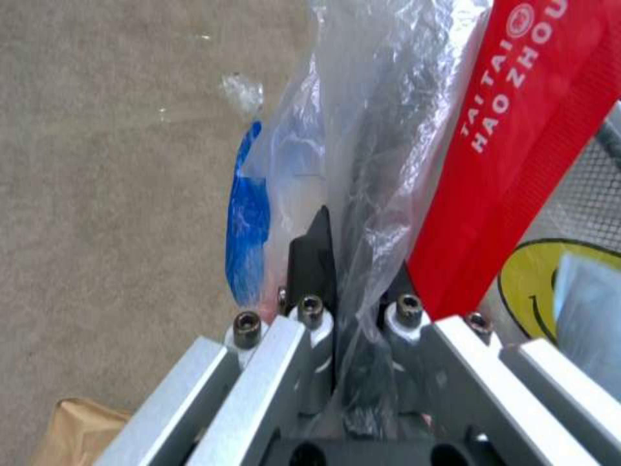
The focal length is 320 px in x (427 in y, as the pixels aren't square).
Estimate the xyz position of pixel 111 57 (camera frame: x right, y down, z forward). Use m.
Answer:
(-0.418, -0.276, 0.660)

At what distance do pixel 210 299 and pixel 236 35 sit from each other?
58.0cm

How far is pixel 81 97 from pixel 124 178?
15.8cm

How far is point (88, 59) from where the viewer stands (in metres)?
0.637

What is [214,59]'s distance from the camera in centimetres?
78.6

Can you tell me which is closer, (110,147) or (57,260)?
(57,260)

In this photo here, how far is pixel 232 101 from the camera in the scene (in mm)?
725

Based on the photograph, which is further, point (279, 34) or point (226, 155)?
point (279, 34)

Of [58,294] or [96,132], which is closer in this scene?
[58,294]

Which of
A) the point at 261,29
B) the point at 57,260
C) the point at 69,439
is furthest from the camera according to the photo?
the point at 261,29

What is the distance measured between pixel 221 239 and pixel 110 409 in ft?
0.889

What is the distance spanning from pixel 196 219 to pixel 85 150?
21.0 centimetres

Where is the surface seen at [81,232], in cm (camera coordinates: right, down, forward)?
(-36.9, 0.0, 50.5)

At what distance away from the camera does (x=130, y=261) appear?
0.520m

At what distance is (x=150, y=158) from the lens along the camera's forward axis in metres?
0.607

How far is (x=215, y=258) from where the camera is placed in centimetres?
59.6

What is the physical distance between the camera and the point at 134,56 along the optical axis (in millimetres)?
687

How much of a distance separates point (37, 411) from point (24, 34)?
0.534 m

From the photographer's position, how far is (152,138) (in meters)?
0.627

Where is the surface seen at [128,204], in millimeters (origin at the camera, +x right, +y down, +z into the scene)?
(-320, -36, 555)

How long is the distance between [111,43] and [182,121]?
0.204 meters

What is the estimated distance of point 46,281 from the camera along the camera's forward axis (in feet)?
1.512

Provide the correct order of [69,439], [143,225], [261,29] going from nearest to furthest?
[69,439] < [143,225] < [261,29]
